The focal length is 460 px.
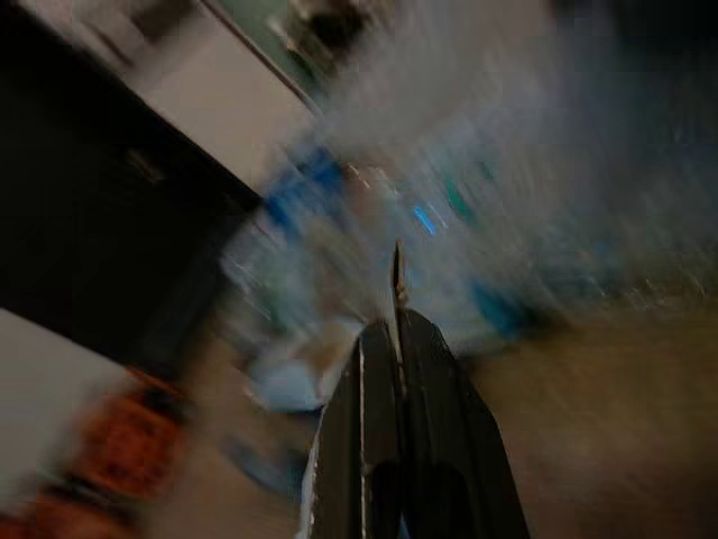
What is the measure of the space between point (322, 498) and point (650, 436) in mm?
122

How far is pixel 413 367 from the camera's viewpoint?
0.272 ft

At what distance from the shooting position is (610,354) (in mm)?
160

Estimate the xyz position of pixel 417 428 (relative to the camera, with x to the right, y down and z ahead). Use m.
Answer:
(0.009, 0.026, 0.073)

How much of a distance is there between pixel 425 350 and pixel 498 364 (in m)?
0.117

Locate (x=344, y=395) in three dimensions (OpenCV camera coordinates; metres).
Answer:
(-0.003, 0.023, 0.080)

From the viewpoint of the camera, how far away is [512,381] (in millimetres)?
183

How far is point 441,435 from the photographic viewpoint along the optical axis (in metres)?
0.071

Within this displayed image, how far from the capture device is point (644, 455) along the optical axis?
0.450ft

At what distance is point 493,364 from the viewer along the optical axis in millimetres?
193

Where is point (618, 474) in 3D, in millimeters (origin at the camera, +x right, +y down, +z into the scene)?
(80, 65, 139)

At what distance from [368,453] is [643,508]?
10.8cm

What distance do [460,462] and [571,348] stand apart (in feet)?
0.403

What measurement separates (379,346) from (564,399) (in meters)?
0.108

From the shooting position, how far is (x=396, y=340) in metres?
0.101

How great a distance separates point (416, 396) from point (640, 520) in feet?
0.328

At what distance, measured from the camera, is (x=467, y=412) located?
0.247ft

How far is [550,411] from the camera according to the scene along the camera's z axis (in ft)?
0.545
